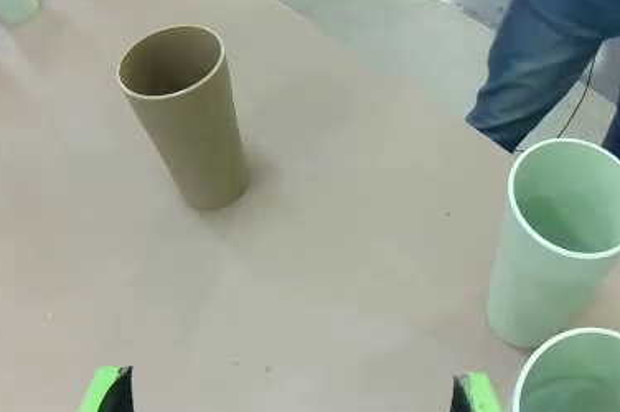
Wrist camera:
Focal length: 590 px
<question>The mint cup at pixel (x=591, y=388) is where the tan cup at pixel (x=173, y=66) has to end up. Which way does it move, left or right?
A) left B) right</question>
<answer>B) right</answer>
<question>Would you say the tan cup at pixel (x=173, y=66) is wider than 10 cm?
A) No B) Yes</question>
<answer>A) No</answer>
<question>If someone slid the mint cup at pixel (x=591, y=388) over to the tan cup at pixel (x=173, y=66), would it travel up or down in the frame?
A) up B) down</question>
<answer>A) up</answer>
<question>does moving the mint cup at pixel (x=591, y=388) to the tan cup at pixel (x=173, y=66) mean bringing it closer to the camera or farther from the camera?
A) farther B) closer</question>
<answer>A) farther</answer>
